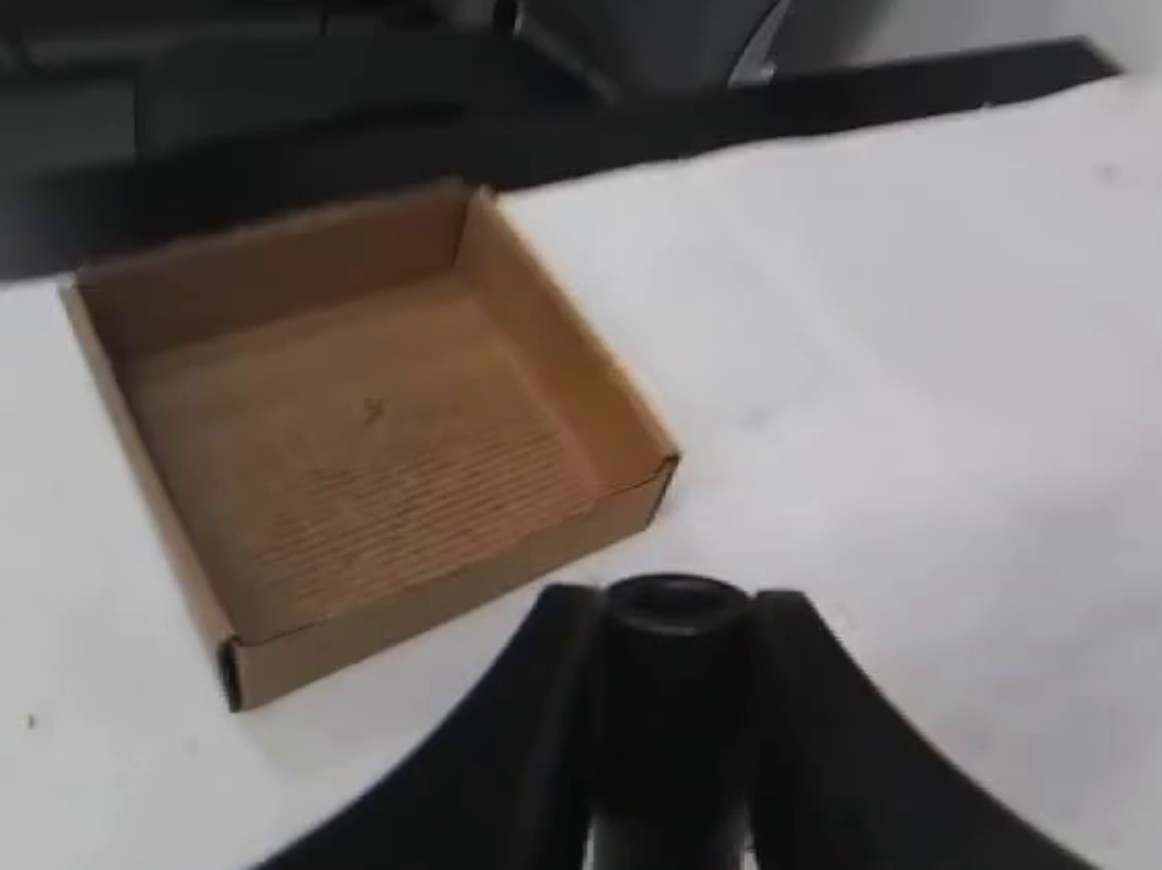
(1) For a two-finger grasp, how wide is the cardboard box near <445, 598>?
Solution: 16 cm
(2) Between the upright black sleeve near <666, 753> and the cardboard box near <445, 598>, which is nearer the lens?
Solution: the upright black sleeve
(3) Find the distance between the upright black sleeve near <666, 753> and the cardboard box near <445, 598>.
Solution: 23 cm
